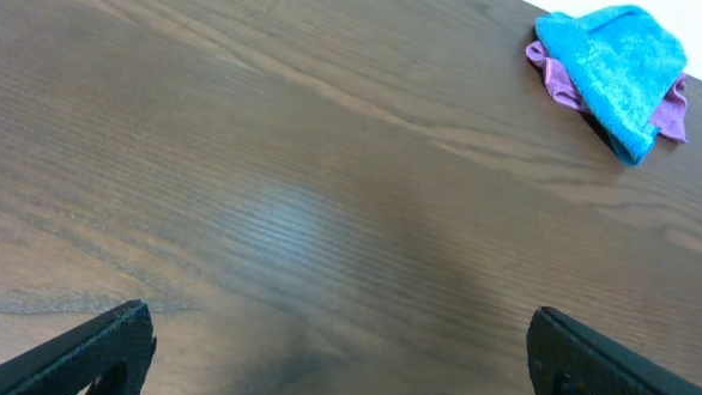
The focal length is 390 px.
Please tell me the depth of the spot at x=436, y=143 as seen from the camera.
31.6 centimeters, roughly.
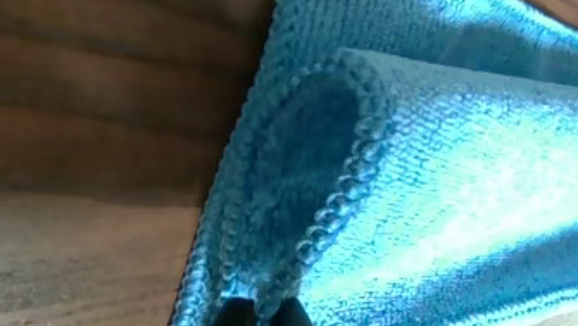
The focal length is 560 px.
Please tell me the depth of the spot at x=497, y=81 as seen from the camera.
12.9 centimeters, roughly.
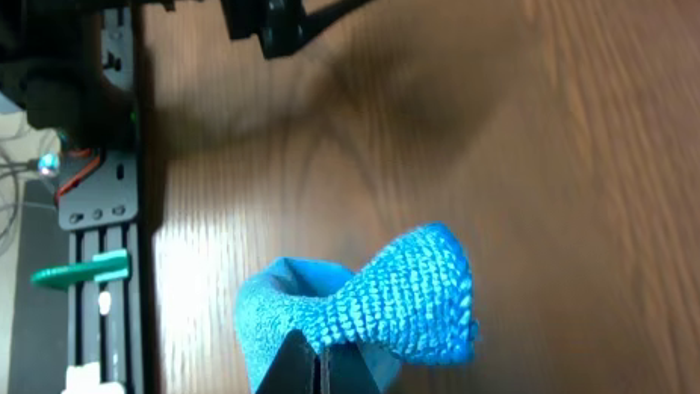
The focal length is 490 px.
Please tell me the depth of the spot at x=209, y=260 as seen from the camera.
41.2 centimeters, roughly.
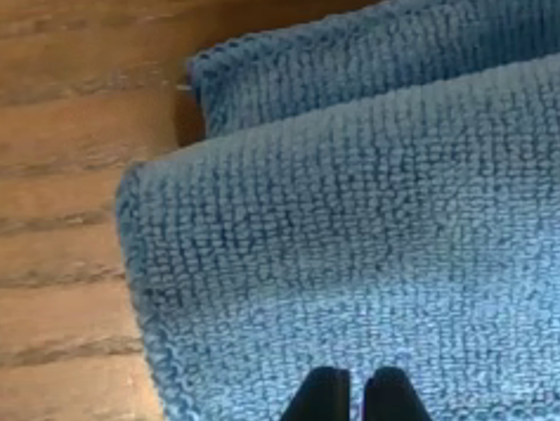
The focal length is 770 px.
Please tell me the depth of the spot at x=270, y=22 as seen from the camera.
12.6 centimeters, roughly.
